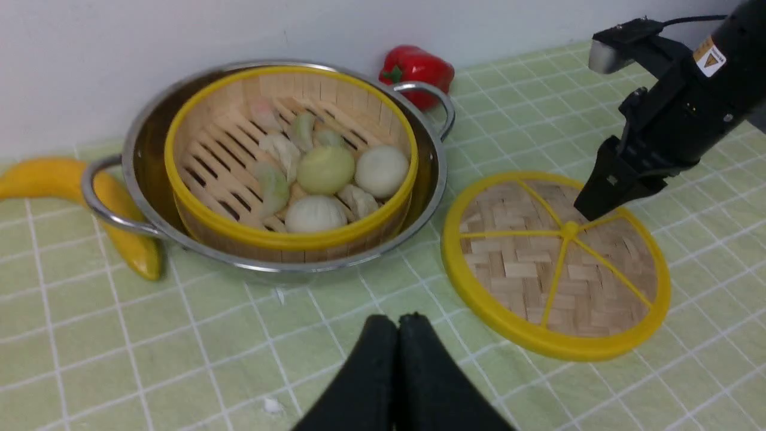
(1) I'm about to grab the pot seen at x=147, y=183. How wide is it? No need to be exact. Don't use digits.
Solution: two hundred sixty-seven millimetres
